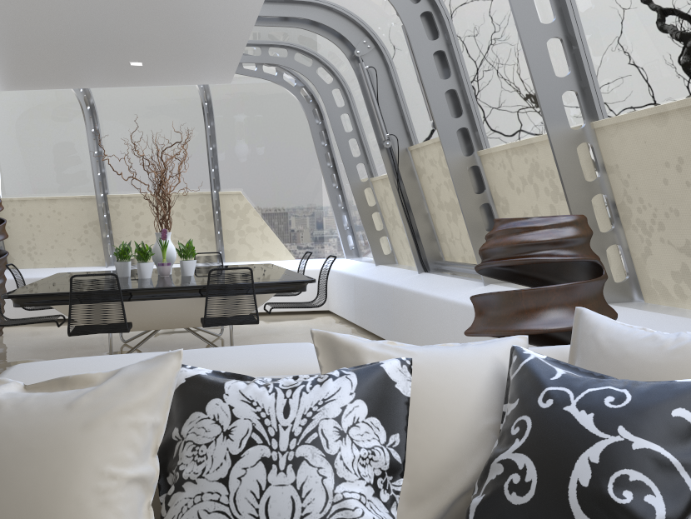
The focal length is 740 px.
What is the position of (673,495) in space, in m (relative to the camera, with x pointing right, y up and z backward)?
(0.60, -0.43, -1.34)

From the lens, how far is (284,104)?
9.85 meters

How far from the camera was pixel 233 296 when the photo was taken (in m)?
5.83

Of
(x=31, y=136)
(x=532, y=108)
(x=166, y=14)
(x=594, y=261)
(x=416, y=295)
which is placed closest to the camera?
(x=594, y=261)

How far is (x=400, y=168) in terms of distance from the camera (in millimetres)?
6898

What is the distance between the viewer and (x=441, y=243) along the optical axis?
6931mm

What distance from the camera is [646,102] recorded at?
3598 mm

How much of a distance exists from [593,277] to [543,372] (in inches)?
72.3

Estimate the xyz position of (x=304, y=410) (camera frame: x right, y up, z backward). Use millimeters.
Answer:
(-86, -314, -1547)

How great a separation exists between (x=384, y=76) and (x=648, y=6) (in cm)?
366

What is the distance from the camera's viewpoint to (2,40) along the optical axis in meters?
6.41

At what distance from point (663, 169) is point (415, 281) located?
3.41 metres

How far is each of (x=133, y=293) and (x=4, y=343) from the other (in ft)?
10.7

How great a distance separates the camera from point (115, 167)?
33.4 feet

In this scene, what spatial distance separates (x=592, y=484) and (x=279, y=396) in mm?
649

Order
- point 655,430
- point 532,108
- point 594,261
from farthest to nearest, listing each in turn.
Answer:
point 532,108 → point 594,261 → point 655,430

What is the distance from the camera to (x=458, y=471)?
65.1 inches

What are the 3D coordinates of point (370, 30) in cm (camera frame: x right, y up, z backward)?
(23, 210, -672)

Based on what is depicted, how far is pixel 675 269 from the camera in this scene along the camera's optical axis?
3.72 m

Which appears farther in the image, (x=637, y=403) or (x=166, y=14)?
(x=166, y=14)

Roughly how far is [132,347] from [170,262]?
1.11 meters

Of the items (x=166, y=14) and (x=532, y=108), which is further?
(x=166, y=14)

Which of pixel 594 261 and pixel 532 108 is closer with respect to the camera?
pixel 594 261
